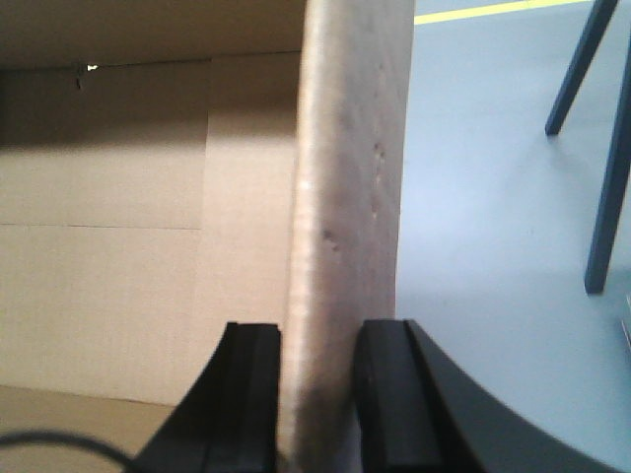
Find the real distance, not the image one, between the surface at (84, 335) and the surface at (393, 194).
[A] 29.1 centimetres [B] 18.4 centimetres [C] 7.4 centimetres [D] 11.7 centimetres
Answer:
[A] 29.1 centimetres
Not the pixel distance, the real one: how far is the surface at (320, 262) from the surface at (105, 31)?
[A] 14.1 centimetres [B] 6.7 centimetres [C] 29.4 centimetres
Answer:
[C] 29.4 centimetres
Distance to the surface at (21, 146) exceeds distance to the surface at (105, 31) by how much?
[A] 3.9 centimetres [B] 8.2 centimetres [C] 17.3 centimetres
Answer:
[B] 8.2 centimetres
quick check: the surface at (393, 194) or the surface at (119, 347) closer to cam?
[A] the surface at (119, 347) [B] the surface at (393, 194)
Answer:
[B] the surface at (393, 194)
